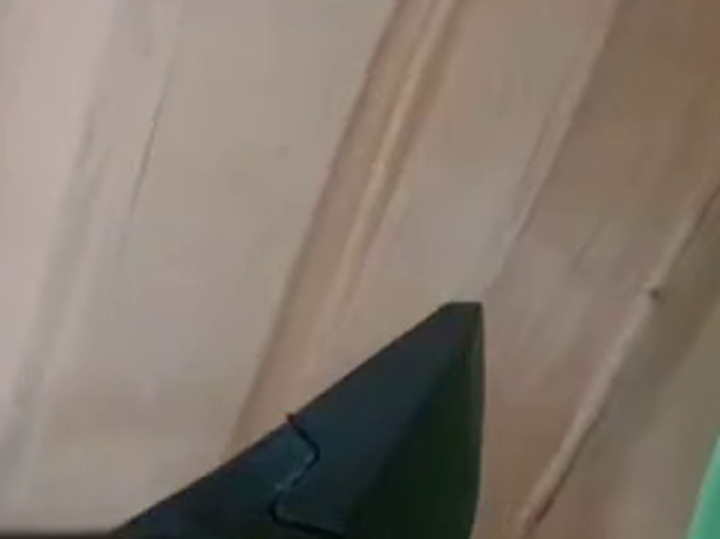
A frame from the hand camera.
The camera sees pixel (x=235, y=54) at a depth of 0.155 meters.
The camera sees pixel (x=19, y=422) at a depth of 0.192 meters.
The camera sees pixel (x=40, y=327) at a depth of 0.183 meters.
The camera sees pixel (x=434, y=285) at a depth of 0.163 meters.
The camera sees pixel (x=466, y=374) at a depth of 0.092 meters.
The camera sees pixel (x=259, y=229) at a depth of 0.166 meters.
